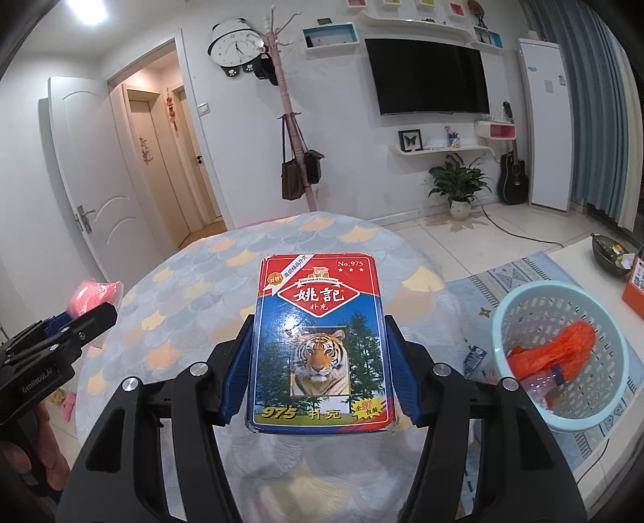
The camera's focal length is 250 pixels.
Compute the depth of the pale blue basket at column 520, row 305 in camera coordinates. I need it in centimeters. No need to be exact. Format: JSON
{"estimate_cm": 31}

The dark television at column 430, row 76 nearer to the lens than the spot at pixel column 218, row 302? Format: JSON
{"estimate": false}

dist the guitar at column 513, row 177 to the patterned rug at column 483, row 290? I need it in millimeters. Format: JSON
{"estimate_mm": 1954}

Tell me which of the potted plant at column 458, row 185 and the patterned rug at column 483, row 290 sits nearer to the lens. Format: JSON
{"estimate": "patterned rug"}

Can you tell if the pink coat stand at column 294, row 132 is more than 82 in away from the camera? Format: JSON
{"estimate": false}

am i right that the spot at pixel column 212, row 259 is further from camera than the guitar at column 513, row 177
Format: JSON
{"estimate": false}

